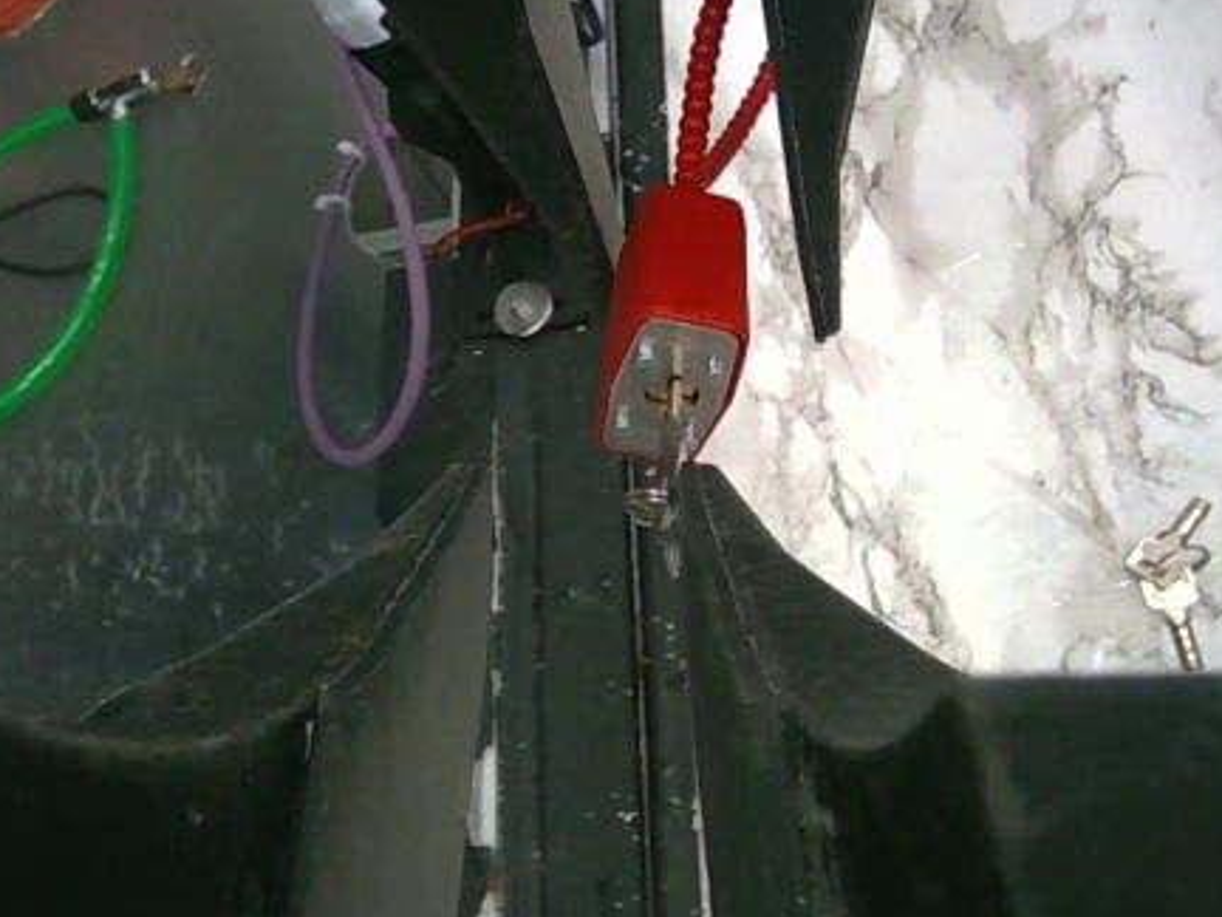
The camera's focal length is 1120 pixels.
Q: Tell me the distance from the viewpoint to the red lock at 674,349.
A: 16.1 centimetres.
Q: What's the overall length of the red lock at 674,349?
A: 4.3 centimetres.
